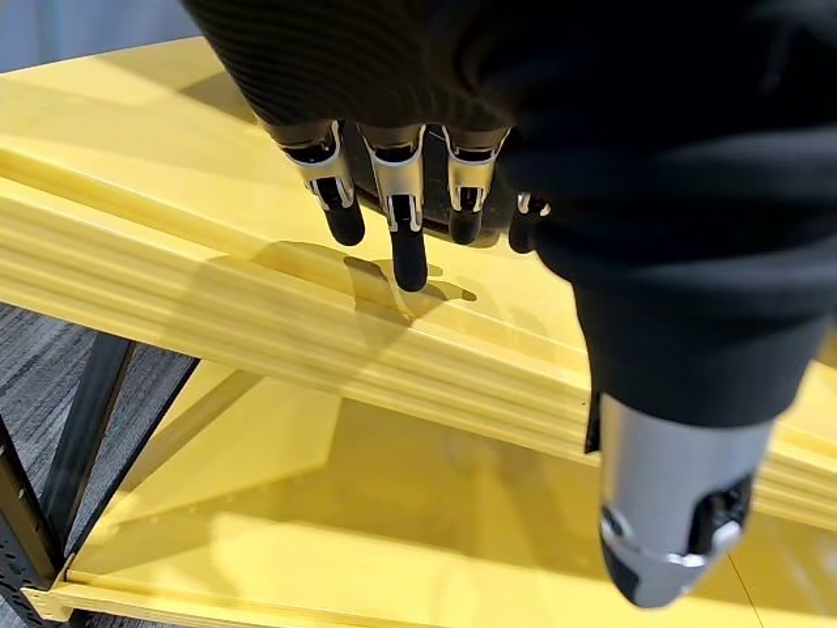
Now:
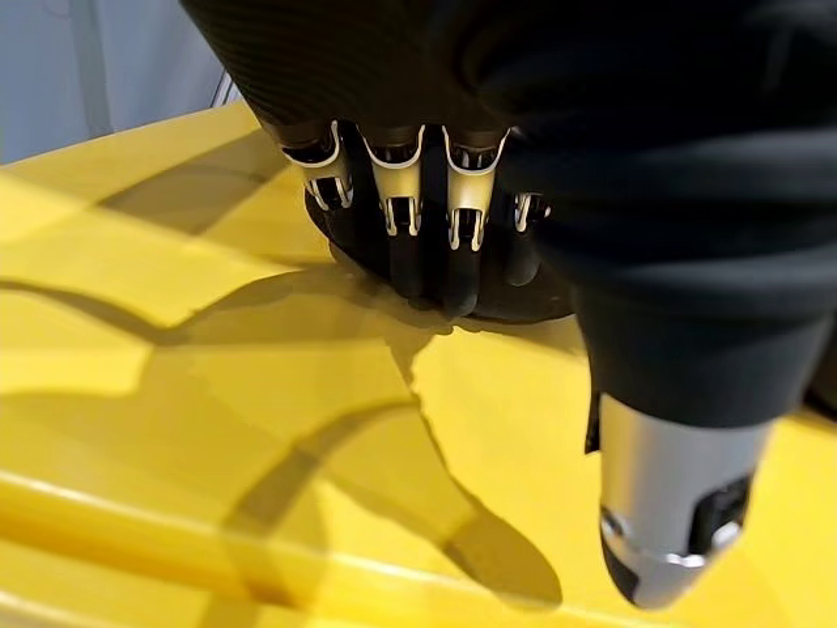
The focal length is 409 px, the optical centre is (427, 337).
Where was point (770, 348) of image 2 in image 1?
on the gripper
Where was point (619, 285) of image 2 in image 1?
on the gripper
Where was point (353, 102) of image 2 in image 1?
on the gripper
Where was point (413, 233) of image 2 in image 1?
on the gripper
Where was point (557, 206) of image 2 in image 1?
on the gripper
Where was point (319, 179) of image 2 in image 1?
on the gripper
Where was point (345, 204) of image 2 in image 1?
on the gripper
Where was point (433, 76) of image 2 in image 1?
on the gripper
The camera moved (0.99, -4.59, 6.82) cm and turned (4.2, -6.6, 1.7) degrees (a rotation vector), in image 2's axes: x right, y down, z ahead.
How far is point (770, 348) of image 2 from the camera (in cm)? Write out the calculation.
In image 1: it moves with the camera, so can't triangulate
Depth: about 5.4 cm
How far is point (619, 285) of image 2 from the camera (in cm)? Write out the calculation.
In image 1: it moves with the camera, so can't triangulate
Depth: about 5.6 cm
